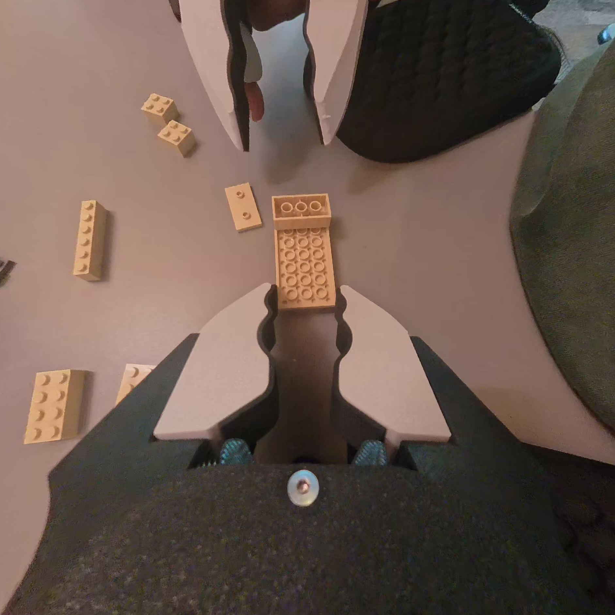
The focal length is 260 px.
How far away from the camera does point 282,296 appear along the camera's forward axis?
145mm

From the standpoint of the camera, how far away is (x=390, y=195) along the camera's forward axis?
0.575 ft

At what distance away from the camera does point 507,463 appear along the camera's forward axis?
0.057 meters

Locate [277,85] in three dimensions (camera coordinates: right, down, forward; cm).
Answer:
(-2.2, -17.0, 20.1)

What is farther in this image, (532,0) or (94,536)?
(532,0)

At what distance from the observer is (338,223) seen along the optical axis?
169 millimetres

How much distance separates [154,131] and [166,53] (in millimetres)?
79

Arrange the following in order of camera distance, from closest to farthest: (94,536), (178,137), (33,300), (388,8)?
(94,536) < (33,300) < (178,137) < (388,8)

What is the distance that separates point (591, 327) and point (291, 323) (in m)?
0.151

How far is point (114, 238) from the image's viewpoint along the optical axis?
162mm

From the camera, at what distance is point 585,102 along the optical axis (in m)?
0.135

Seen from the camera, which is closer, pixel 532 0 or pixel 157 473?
pixel 157 473

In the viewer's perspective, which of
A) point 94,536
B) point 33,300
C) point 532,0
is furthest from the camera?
point 532,0

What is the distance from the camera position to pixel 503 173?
182mm

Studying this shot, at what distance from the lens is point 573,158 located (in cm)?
13.4

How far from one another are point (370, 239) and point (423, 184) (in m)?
0.058

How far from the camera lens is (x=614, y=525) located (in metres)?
0.108

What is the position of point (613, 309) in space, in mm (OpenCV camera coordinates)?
(146, 1, 125)

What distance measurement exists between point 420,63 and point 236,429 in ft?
0.825

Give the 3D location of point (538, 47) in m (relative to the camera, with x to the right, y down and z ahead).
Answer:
(0.167, -0.187, 0.188)

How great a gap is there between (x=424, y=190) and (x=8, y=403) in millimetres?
269

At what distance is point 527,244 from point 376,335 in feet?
0.410

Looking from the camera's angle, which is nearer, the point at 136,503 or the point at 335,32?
the point at 136,503
